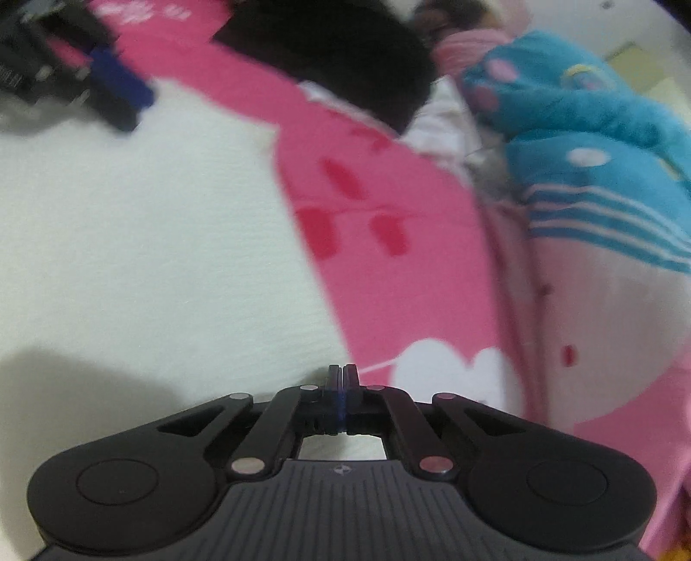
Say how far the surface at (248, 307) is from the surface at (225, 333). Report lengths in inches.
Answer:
~0.8 inches.
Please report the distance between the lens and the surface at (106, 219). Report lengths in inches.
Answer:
~5.2 inches.
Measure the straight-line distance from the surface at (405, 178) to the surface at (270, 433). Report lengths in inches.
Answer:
~13.2 inches.
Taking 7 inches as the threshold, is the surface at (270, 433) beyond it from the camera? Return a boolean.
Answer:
False
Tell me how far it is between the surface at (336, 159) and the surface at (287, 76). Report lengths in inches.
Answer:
~5.3 inches.
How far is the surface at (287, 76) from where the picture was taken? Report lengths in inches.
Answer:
~11.9 inches.
